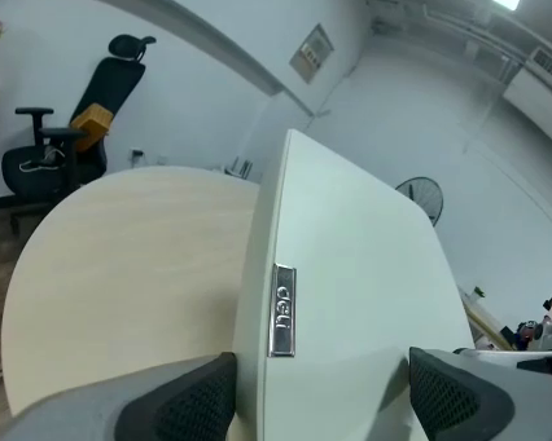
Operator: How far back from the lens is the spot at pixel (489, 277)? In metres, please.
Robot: Roughly 1.3 m
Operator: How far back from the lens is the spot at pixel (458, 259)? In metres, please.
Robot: Roughly 1.5 m
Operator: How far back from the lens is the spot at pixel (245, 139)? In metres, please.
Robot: Roughly 2.1 m
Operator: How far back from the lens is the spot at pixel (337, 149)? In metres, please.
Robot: Roughly 2.3 m
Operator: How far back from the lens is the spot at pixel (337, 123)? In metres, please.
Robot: Roughly 2.3 m
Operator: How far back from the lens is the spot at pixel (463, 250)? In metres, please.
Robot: Roughly 1.5 m
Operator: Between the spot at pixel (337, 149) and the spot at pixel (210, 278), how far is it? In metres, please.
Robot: Roughly 2.4 m
